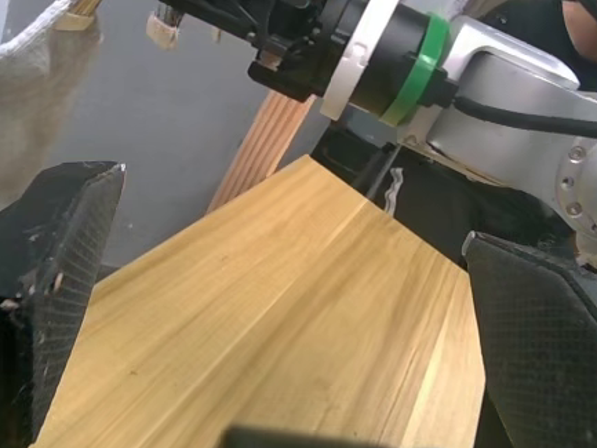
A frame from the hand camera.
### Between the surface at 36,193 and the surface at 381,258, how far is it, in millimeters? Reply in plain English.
Straight-line distance, the surface at 381,258 to the surface at 36,193: 488 millimeters.

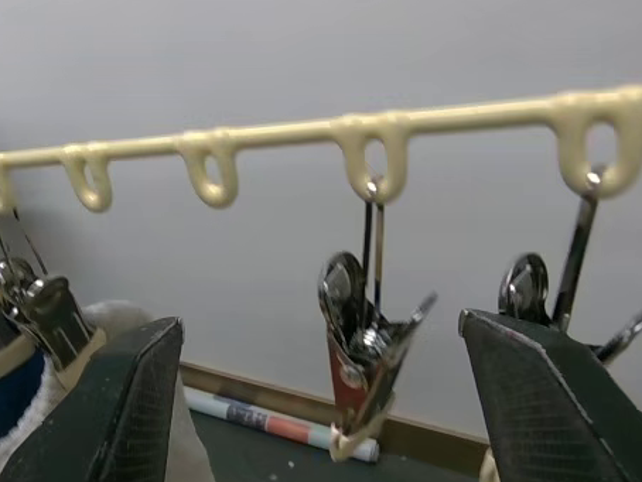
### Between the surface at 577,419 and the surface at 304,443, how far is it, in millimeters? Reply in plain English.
Straight-line distance, the surface at 304,443 to the surface at 577,419: 1113 millimeters.

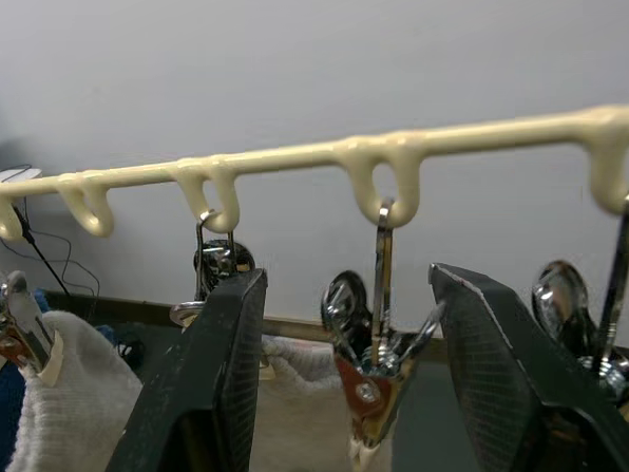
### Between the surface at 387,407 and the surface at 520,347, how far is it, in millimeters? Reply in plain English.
Straight-line distance, the surface at 520,347 to the surface at 387,407: 59 millimeters.

